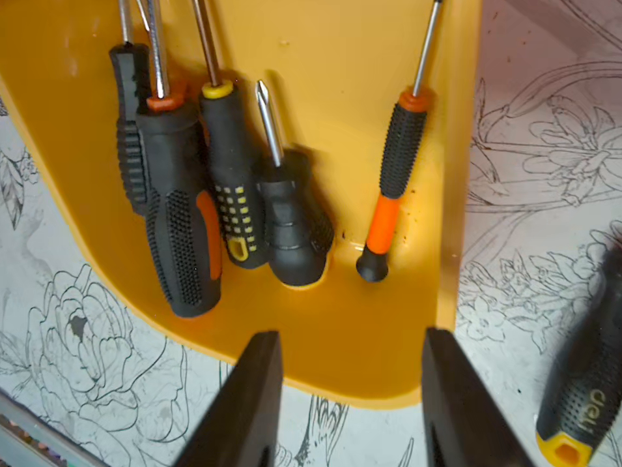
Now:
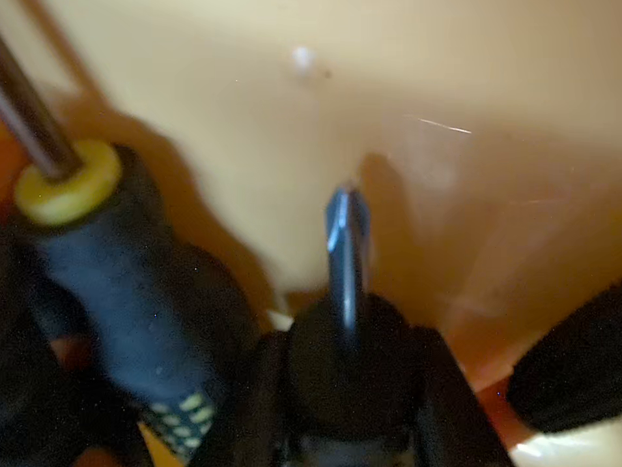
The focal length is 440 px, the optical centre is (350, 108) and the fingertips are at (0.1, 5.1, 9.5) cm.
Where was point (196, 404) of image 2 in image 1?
[241, 191]
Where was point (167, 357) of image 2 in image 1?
[235, 164]
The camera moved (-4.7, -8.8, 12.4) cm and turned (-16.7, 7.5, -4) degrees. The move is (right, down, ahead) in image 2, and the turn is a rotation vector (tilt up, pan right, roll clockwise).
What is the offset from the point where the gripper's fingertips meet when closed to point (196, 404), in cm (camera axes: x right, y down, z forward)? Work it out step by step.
Same point in image 1: (241, 191)
Lens distortion: small
Corrected for the turn = (241, 191) rotated by (16.7, -7.5, 4) degrees = (177, 52)
Shift in y = 52 - 404 = -352 px
Pixels from centre = 52 - 108 = -56 px
Depth = (focal length * move down - pixels from centre * move ahead) / shift = (440 * (-8.8) - (-56) * 12.4) / (-352) = (-3872 - (-694.4)) / (-352) = -3177.6 / (-352) = 9.0 cm
Right of the camera: about -3.2 cm
Down from the camera: about 5.7 cm
From the fingertips = (right, down, depth) - fingertips = (-3.2, 5.7, 9.0) - (0.1, 5.1, 9.5) = (-3.3, 0.6, -0.5) cm
Would the fingertips close on that exact spot? maybe
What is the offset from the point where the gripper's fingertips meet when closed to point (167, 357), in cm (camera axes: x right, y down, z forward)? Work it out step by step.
Same point in image 1: (235, 164)
Lens distortion: small
Corrected for the turn = (235, 164) rotated by (16.7, -7.5, 4) degrees = (170, 24)
Shift in y = 24 - 357 = -333 px
Pixels from centre = 24 - 108 = -84 px
Depth = (focal length * move down - pixels from centre * move ahead) / shift = (440 * (-8.8) - (-84) * 12.4) / (-333) = (-3872 - (-1041.6)) / (-333) = -2830.4 / (-333) = 8.5 cm
Right of the camera: about -3.5 cm
Down from the camera: about 4.5 cm
From the fingertips = (right, down, depth) - fingertips = (-3.5, 4.5, 8.5) - (0.1, 5.1, 9.5) = (-3.6, -0.6, -1.0) cm
Would the fingertips close on that exact spot? maybe
